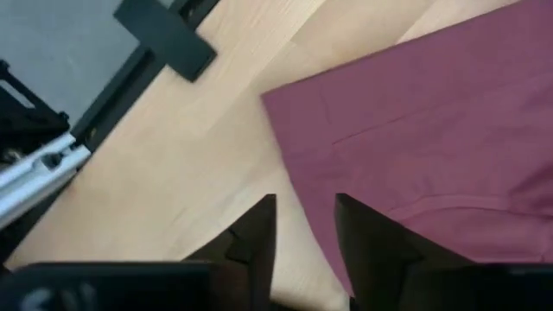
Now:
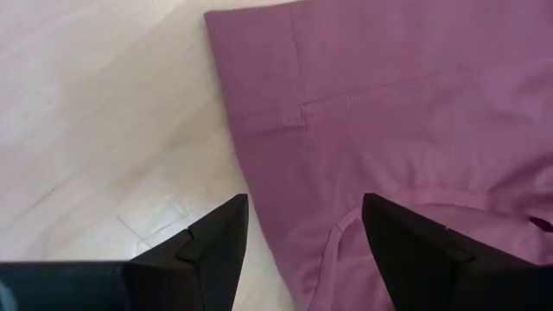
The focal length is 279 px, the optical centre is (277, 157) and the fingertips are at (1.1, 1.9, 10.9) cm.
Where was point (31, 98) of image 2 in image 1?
[164, 157]
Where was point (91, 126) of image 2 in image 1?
[198, 170]
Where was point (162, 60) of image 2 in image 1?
[237, 126]
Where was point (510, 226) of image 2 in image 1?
[532, 223]
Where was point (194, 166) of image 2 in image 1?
[265, 190]
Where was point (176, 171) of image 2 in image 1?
[254, 194]
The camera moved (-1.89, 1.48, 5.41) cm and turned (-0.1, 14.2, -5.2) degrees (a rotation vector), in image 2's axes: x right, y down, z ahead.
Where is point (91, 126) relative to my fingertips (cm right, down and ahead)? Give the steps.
Same point in image 1: (198, 170)
Lens distortion: small
Without the rotation = (198, 170) rotated by (0.1, -14.2, 5.2) degrees = (115, 160)
Parallax in y = 160 − 126 = 34 px
Pixels from centre = 160 − 157 = 3 px
Depth = (focal length × move down − pixels from centre × move ahead) ÷ parallax = (279 × 1.48 − 3 × 5.41) ÷ 34 = (412.92 − 16.23) ÷ 34 = 396.69 ÷ 34 = 11.7 cm
Right of the camera = (x − centre x) × depth ÷ focal length = (91 − 277) × 11.7 ÷ 279 = -7.8 cm
Down from the camera = (y − centre y) × depth ÷ focal length = (126 − 157) × 11.7 ÷ 279 = -1.3 cm
Offset = (right, down, depth) − fingertips = (-7.8, -1.3, 11.7) − (1.1, 1.9, 10.9) = (-8.9, -3.2, 0.8) cm
Between the fingers? no
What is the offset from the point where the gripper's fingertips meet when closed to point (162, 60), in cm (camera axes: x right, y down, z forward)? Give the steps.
Same point in image 1: (237, 126)
Lens distortion: small
Without the rotation = (237, 126) rotated by (0.1, -14.2, 5.2) degrees = (166, 116)
Parallax in y = 116 − 60 = 56 px
Pixels from centre = 116 − 157 = -41 px
Depth = (focal length × move down − pixels from centre × move ahead) ÷ parallax = (279 × 1.48 − (-41) × 5.41) ÷ 56 = (412.92 − (-221.81)) ÷ 56 = 634.73 ÷ 56 = 11.3 cm
Right of the camera = (x − centre x) × depth ÷ focal length = (162 − 277) × 11.3 ÷ 279 = -4.7 cm
Down from the camera = (y − centre y) × depth ÷ focal length = (60 − 157) × 11.3 ÷ 279 = -3.9 cm
Offset = (right, down, depth) − fingertips = (-4.7, -3.9, 11.3) − (1.1, 1.9, 10.9) = (-5.8, -5.8, 0.4) cm
Between the fingers? no
